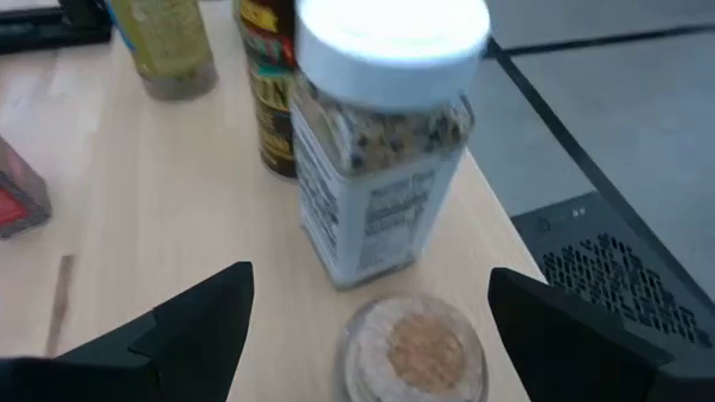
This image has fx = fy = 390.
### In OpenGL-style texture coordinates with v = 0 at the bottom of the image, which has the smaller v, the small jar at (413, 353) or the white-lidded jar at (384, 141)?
the small jar

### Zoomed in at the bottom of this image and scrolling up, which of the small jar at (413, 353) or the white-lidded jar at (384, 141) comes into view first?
the small jar

